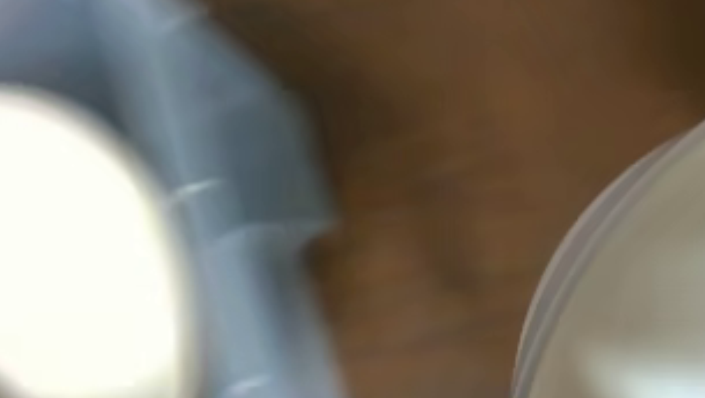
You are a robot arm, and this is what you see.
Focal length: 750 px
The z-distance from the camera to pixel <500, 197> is 0.302m.
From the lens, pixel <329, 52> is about 0.334m away.
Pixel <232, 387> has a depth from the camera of 0.329m.
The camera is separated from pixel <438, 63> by 0.315m.
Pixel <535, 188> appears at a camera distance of 0.297m.
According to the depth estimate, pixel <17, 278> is 0.322m from the camera.
